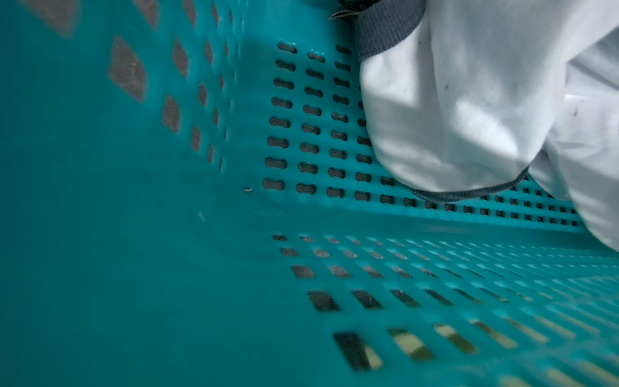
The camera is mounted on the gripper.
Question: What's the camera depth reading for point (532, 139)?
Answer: roughly 0.090 m

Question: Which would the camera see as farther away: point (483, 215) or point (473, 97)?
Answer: point (483, 215)

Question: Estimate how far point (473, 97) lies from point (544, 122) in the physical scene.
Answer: roughly 0.026 m

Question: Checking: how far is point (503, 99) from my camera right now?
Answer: roughly 0.083 m

